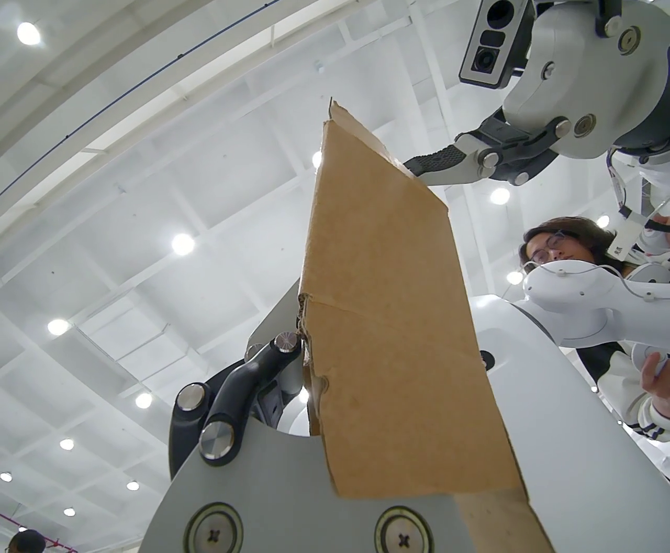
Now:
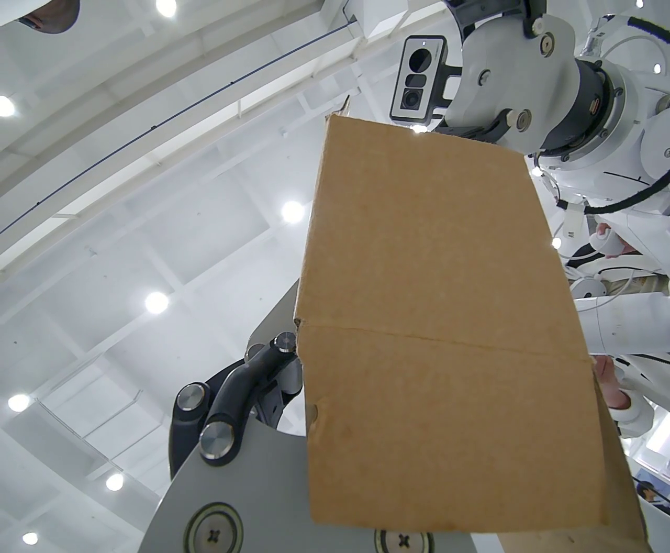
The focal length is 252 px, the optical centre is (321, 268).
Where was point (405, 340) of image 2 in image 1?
moved
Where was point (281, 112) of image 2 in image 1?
[318, 44]
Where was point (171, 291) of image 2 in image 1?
[197, 234]
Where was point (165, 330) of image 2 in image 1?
[191, 270]
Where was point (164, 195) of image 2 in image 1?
[190, 133]
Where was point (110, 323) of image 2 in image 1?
[140, 260]
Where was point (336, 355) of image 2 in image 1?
moved
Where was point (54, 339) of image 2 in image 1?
[89, 271]
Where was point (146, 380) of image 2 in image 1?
[173, 315]
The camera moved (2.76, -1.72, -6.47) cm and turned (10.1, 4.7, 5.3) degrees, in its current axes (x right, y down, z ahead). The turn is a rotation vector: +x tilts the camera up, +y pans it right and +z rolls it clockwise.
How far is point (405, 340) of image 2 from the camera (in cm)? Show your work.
Match in image 1: it moved, so can't triangulate
Depth by eye ≈ 5.9 cm
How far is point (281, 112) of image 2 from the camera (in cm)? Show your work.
Match in image 1: (318, 44)
Lens distortion: too large to triangulate
Depth by eye ≈ 312.8 cm
